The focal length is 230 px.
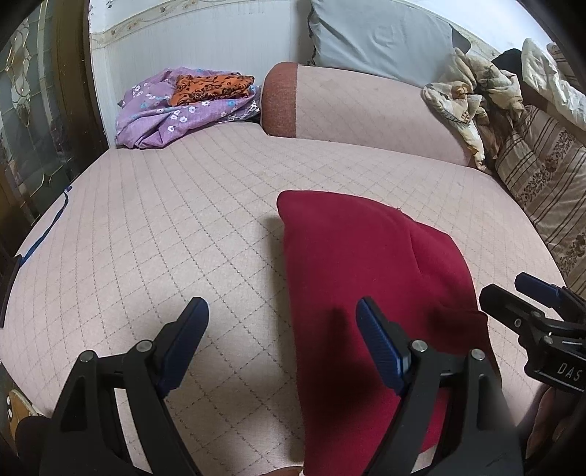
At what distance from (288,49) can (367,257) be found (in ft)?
2.78

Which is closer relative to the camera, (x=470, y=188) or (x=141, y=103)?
(x=470, y=188)

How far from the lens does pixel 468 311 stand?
13.4 cm

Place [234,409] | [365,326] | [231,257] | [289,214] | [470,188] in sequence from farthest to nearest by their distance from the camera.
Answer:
[470,188]
[231,257]
[289,214]
[234,409]
[365,326]

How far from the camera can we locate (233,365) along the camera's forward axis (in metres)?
0.17

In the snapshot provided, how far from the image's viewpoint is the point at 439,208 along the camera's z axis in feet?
1.14

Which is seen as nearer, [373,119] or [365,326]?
[365,326]

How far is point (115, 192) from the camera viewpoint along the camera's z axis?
351 mm

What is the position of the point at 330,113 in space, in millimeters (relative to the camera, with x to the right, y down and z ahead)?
(130, -345, 531)

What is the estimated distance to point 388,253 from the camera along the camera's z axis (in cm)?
17.0

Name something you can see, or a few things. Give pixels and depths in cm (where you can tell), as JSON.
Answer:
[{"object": "striped cushion", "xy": [549, 183]}, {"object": "grey pillow", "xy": [381, 40]}, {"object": "pink bolster", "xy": [366, 106], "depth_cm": 51.2}, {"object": "dark red garment", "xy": [366, 278], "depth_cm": 15.2}, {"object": "quilted bed", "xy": [165, 227], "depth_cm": 28.2}]

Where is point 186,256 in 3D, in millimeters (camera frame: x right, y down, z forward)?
(-113, 18, 249)

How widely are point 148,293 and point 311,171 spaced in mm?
334

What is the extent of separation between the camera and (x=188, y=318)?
0.295 ft

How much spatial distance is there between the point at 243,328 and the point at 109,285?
174 millimetres

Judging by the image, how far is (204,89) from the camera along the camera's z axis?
58.1cm

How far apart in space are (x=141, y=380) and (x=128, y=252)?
0.831 feet

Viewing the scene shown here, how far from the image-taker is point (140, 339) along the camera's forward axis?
0.17m
